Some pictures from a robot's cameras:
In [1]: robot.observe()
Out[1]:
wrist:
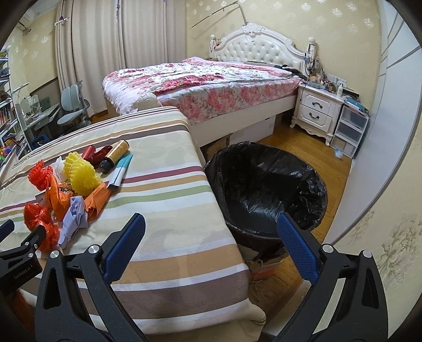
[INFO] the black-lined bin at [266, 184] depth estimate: 0.41 m
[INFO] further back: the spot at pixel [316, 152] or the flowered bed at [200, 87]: the spot at pixel [316, 152]
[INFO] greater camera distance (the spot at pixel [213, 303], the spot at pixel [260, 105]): the spot at pixel [260, 105]
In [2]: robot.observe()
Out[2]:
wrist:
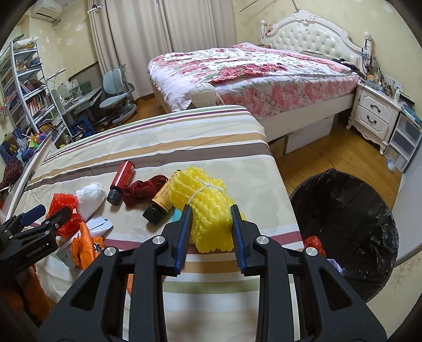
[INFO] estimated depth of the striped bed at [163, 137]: 0.30 m
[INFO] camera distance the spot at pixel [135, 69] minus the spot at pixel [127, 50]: 0.29 m
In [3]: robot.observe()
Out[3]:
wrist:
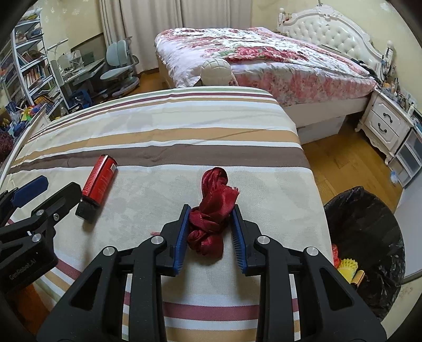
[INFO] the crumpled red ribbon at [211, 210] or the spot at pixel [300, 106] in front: the crumpled red ribbon at [211, 210]
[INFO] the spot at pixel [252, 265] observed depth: 0.06 m
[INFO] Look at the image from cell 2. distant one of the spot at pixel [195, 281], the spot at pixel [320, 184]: the spot at pixel [320, 184]
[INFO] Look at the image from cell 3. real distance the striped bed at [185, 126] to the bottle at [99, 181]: 0.12 m
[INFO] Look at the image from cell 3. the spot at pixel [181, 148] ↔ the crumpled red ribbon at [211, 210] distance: 0.09 m
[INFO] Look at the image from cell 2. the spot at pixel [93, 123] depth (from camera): 2.05 m
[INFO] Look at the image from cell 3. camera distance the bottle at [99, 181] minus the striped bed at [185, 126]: -0.07 m
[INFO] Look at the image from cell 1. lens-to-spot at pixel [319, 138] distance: 1.58 m
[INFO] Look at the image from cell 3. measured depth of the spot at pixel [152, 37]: 1.75 m
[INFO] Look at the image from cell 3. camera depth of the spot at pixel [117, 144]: 0.19 m
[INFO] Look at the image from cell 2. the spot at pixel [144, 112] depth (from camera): 2.07 m
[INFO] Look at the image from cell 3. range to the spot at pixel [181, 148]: 0.17 m
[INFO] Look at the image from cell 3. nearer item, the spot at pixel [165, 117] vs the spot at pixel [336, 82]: the spot at pixel [165, 117]
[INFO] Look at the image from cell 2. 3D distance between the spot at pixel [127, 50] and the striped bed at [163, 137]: 2.65 m
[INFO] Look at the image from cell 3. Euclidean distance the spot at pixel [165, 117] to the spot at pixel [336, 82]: 0.95 m
